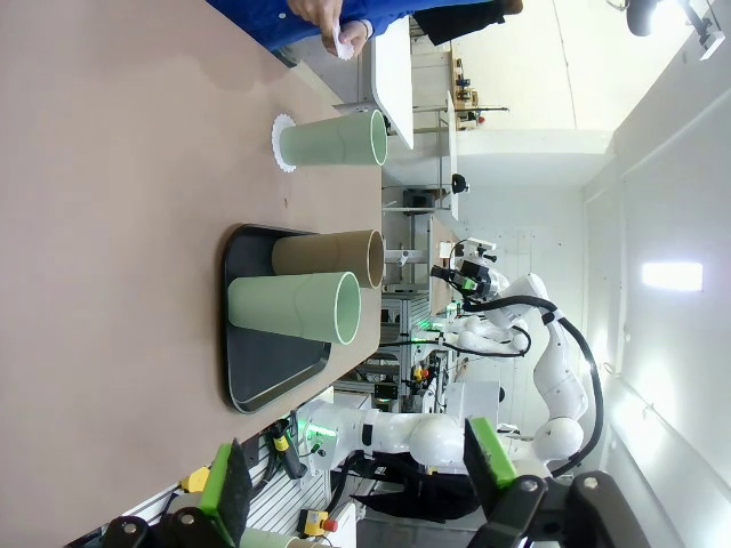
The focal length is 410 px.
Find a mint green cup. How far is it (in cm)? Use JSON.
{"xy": [315, 307], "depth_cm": 43.6}
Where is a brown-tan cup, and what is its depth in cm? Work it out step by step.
Pixel: (344, 251)
Edges: (272, 259), (383, 259)
Apparent size = 383 - 272 = 111 px
Real size: about 16.4 cm
Distance from the camera = focal length * real size / apparent size = 410 * 16.4 / 111 = 60.6 cm
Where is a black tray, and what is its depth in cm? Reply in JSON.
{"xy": [265, 364], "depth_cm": 60.6}
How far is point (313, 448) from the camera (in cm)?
111.6
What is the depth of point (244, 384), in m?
0.554
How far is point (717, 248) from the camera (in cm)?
197.9
